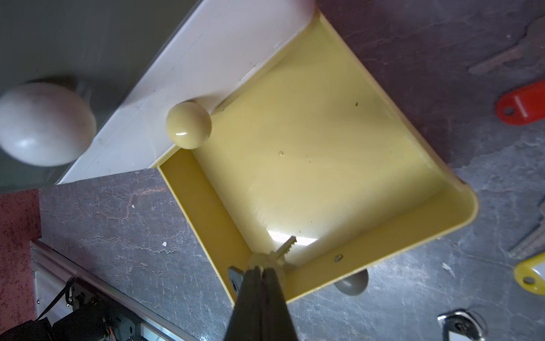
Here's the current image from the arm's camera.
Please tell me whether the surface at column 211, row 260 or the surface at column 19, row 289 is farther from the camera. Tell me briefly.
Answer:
Probably the surface at column 19, row 289.
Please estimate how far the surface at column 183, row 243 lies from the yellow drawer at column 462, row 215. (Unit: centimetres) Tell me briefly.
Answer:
About 29.8 centimetres, straight-line.
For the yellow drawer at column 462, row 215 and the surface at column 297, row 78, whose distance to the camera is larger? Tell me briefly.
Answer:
the surface at column 297, row 78
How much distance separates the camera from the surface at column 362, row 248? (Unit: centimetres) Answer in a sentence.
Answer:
Its depth is about 18.9 centimetres.
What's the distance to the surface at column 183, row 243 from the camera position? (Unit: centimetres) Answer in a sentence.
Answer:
The surface at column 183, row 243 sits about 31.5 centimetres away.
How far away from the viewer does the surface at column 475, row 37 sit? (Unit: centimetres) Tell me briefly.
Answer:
Depth: 16.4 centimetres.
